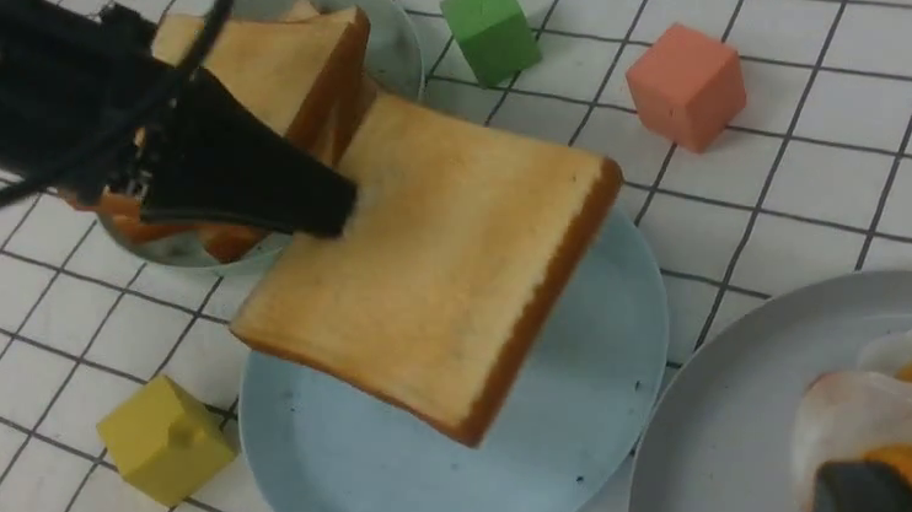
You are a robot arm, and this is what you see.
Input: Where should a text box go to avoid covering the grey plate @ (x=713, y=508), left or right?
(A) left
(B) right
Output: A
Input: In a top-to-bottom list of what's in the photo, would the pink block @ (x=686, y=75) be placed ahead of the yellow cube @ (x=161, y=437)?
(A) no
(B) yes
Output: B
Input: Between the grey plate @ (x=713, y=508) and the image centre, which has the smaller pixel x-coordinate, the object or the centre?
(A) the object
(B) the centre
Output: B
Input: Which of the yellow cube @ (x=161, y=437) or the pink block @ (x=686, y=75) could be slid right, as the camera sees it, without getting any closer to the other?
(A) the pink block
(B) the yellow cube
Output: A
Input: When handing tools across in bottom-to-top image order, which of the pink block @ (x=686, y=75) or the yellow cube @ (x=161, y=437) passes over last?
(A) the pink block
(B) the yellow cube
Output: A
